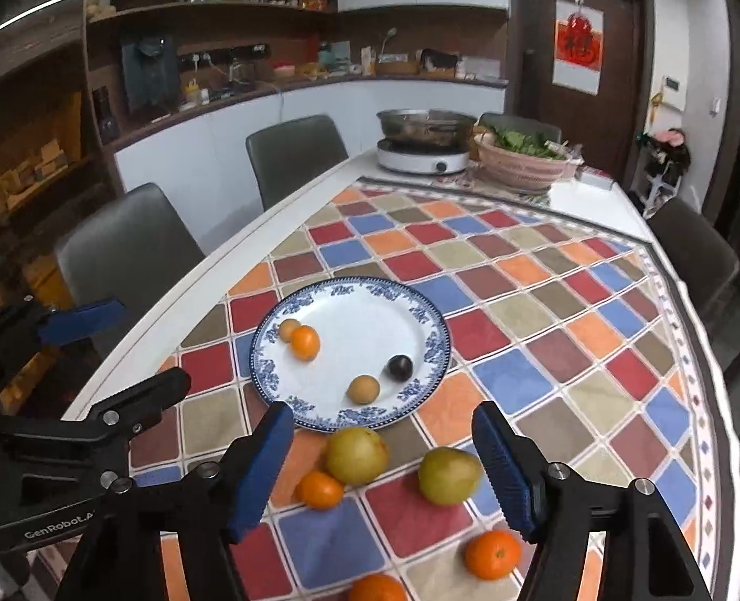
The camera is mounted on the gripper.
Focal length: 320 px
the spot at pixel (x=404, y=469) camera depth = 245 millimetres
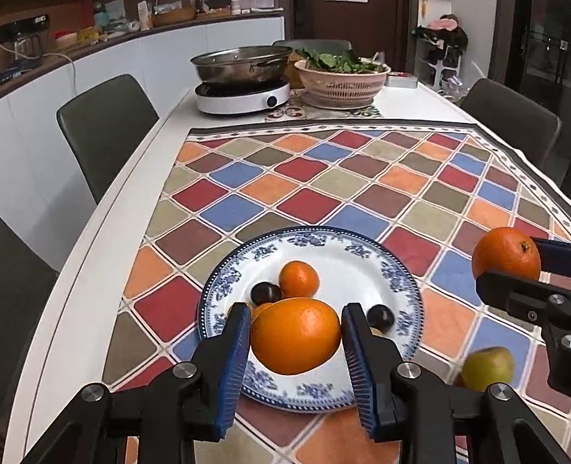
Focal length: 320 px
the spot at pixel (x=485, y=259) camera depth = 136 millimetres
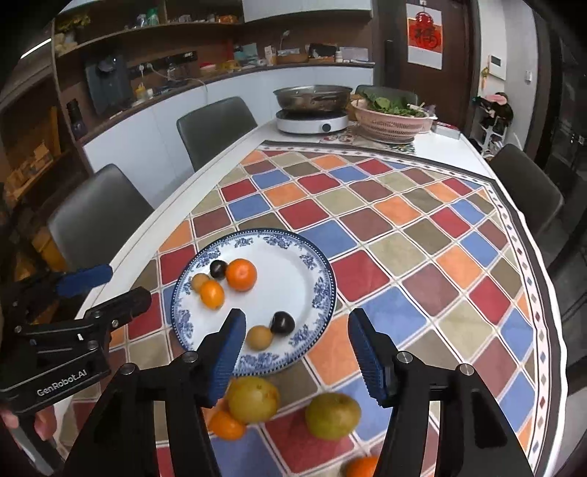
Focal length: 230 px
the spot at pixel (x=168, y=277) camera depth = 318 millimetres
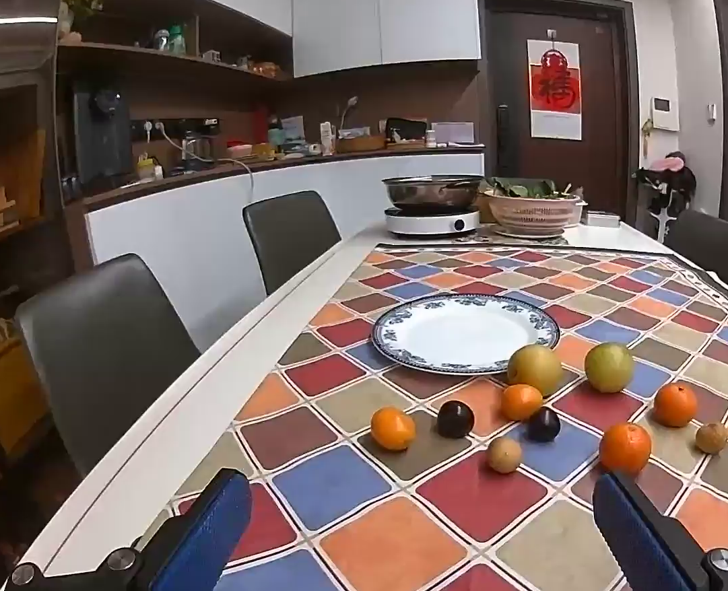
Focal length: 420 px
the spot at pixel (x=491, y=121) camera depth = 2236 millimetres
